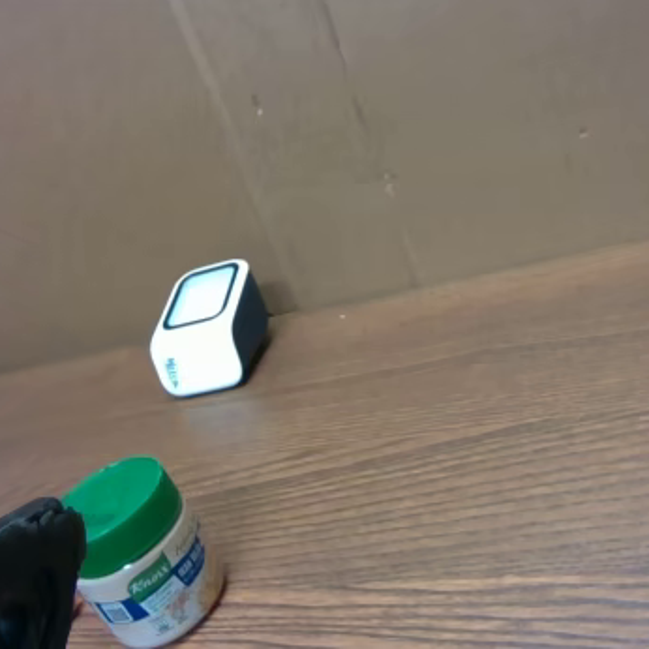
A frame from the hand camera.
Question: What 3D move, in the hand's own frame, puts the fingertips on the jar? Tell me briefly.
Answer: Roughly 12.4cm to the left, 17.9cm down and 15.0cm forward.

